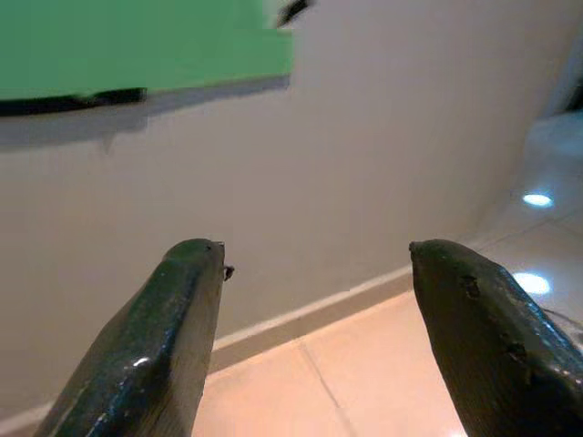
Query: is the camera less than 40mm away from the spot at pixel (468,292)
(Y/N)
Result: N
Query: Looking at this photo, what's the depth of the spot at pixel (293,328) (millimetres)?
Result: approx. 877mm
Query: How far away does the spot at pixel (332,348) sit from the point where this was shot (millimetres)?
Result: approx. 895mm
Query: Which is the closer of the two, the spot at pixel (457,221) or the spot at pixel (107,176)?
Result: the spot at pixel (107,176)
Query: Estimate the distance between the camera and the spot at pixel (177,71). Use millimetres.
Result: approx. 427mm
